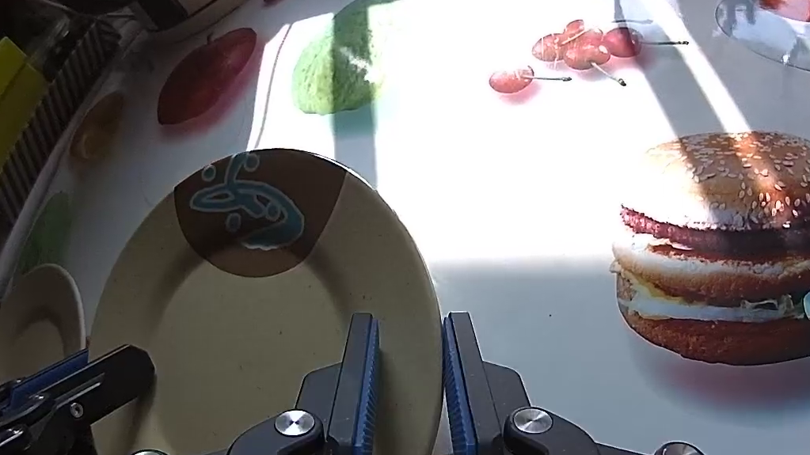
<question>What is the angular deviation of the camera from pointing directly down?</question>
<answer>35 degrees</answer>
